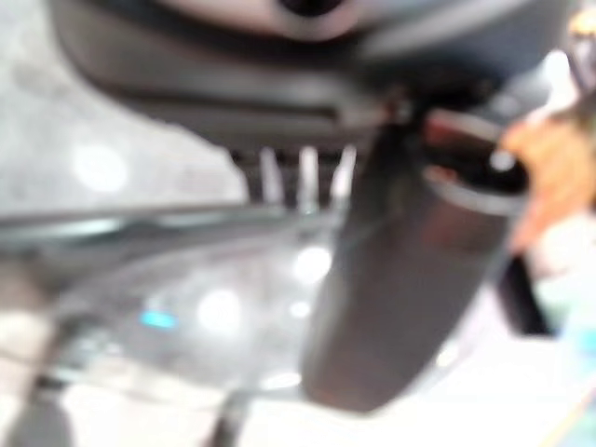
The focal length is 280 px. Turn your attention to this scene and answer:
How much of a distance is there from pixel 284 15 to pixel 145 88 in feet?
0.108

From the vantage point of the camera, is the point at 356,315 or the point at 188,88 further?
the point at 356,315

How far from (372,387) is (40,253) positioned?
9.44 inches

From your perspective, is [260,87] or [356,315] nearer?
[260,87]

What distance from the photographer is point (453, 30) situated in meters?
0.045

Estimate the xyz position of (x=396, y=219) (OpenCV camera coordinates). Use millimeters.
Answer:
(18, -3, 58)

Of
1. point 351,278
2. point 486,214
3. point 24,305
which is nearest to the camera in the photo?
point 486,214

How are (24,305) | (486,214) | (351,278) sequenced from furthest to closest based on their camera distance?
(24,305) → (351,278) → (486,214)

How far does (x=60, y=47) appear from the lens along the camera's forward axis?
0.166 ft

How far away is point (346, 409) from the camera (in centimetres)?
10.4

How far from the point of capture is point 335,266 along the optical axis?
7.9 cm

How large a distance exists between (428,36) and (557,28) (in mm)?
25

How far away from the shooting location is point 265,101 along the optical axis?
0.053 meters

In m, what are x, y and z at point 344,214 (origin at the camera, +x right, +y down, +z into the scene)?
(0.009, -0.005, 0.078)

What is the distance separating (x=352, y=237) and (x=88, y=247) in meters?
0.230

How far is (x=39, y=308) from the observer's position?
23.7 cm

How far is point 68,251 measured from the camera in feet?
0.681

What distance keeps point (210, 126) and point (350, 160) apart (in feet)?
0.131

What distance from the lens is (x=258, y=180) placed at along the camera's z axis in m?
0.121

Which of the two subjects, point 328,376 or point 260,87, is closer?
point 260,87

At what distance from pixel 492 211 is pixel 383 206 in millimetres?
21

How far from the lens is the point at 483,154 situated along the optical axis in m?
0.056

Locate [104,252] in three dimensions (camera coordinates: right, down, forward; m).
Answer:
(-0.163, 0.015, 0.222)
